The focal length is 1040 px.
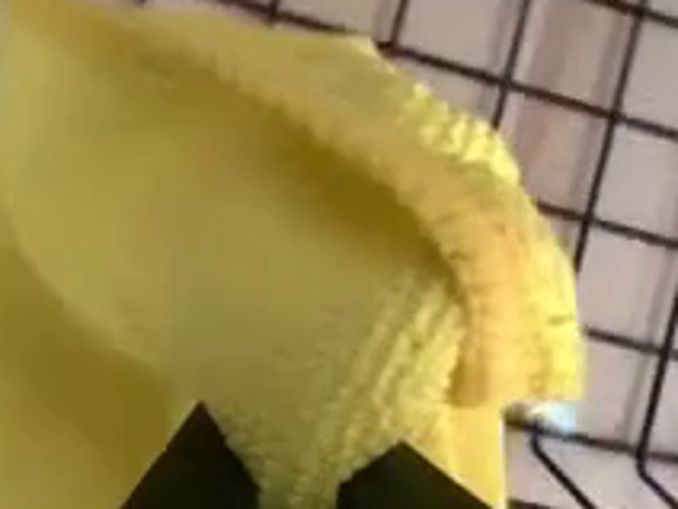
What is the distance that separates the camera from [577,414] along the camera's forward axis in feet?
0.859

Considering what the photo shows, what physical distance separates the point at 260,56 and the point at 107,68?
0.018 meters

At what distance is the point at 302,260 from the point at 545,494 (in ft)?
0.594

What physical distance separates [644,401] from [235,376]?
19.2 centimetres

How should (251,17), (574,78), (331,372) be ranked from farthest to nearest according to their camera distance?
(574,78) > (251,17) > (331,372)

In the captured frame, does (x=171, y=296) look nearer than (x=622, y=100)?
Yes

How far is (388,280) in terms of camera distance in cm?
9.4

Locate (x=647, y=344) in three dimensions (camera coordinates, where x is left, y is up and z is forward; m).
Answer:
(-0.074, -0.022, 0.267)

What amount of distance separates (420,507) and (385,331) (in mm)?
18

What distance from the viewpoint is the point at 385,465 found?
0.285 feet

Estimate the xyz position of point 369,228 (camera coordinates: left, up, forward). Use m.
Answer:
(-0.002, 0.002, 0.097)

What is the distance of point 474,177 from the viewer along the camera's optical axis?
98 millimetres

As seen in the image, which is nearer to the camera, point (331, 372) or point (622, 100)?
point (331, 372)

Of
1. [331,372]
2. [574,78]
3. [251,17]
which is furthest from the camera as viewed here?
[574,78]

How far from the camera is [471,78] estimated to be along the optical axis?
0.814 ft

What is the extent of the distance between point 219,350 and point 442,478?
0.026 meters

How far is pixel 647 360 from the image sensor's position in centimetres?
26.7

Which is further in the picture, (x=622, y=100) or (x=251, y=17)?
(x=622, y=100)

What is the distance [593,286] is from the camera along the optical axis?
261 millimetres

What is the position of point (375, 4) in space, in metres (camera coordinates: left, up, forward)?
(-0.007, 0.057, 0.240)

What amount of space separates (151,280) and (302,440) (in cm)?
2.5

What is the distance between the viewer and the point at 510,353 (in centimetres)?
9.9

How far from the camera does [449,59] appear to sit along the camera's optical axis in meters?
0.246
